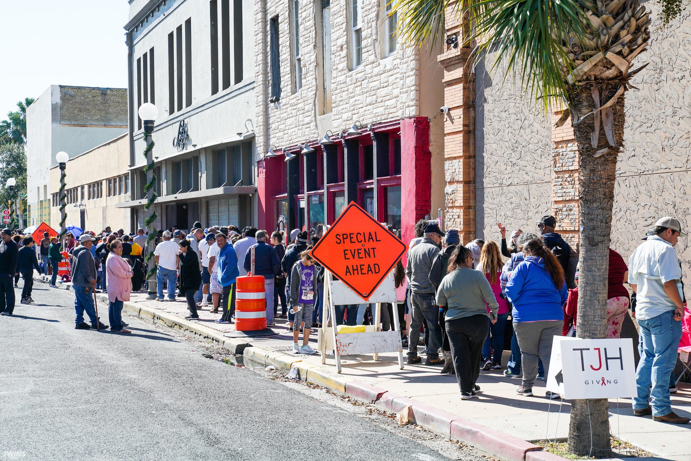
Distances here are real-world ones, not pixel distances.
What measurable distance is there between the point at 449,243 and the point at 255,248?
5.19 meters

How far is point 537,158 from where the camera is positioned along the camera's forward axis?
1246 centimetres

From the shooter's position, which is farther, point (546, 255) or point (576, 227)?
point (576, 227)

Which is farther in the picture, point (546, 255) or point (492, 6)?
point (546, 255)

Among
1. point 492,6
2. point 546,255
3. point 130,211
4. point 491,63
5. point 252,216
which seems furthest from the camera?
point 130,211

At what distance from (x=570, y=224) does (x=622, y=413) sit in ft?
14.5

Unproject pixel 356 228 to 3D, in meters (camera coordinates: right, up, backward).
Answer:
(0.15, 0.03, -10.77)

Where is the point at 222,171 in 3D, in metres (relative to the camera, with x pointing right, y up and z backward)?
(-4.54, 2.17, -27.52)

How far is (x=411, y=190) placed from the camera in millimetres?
15539

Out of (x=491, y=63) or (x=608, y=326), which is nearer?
(x=608, y=326)

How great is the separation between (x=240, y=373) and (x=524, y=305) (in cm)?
428

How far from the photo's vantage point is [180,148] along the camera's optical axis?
101 feet

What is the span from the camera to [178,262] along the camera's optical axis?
19.7 m

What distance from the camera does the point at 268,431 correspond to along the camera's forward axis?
7301 millimetres

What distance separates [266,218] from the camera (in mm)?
23469

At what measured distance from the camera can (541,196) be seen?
40.6 ft

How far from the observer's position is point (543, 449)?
6375mm

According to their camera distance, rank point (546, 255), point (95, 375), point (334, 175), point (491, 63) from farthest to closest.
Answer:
point (334, 175)
point (491, 63)
point (95, 375)
point (546, 255)

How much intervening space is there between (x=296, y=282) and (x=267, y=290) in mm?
3377

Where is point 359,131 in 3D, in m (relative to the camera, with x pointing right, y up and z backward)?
(0.32, 2.33, -17.64)

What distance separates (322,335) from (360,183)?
7859 millimetres

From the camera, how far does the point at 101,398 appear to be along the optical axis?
8664mm

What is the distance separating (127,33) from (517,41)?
118 ft
